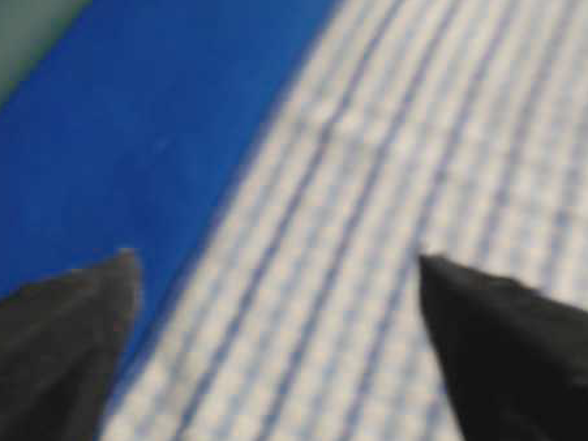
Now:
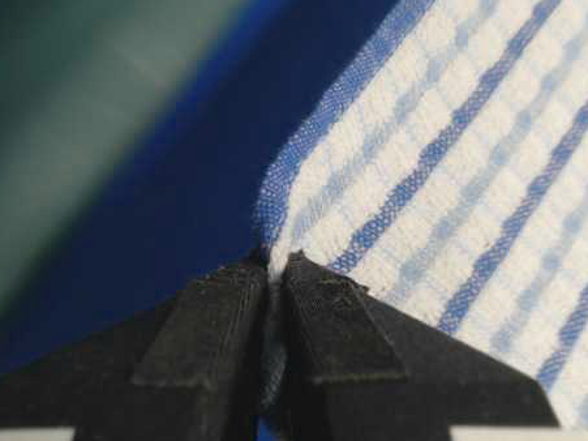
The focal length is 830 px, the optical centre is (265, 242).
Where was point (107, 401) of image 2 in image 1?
on the gripper
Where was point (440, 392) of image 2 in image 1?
on the gripper
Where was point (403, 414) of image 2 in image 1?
on the gripper
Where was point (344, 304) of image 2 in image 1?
on the gripper
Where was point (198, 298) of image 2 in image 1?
on the gripper
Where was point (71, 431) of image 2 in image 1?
on the gripper
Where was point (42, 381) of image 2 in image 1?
on the gripper
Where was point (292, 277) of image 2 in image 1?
on the gripper
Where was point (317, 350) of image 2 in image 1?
on the gripper
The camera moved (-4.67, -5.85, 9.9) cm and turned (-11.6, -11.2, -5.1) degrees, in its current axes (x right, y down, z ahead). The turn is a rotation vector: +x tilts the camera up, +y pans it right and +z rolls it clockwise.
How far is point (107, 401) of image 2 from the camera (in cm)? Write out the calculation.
Match in image 1: it moves with the camera, so can't triangulate
Estimated depth: about 9.2 cm
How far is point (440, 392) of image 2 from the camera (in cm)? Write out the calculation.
Match in image 1: it moves with the camera, so can't triangulate
Estimated depth: about 9.2 cm
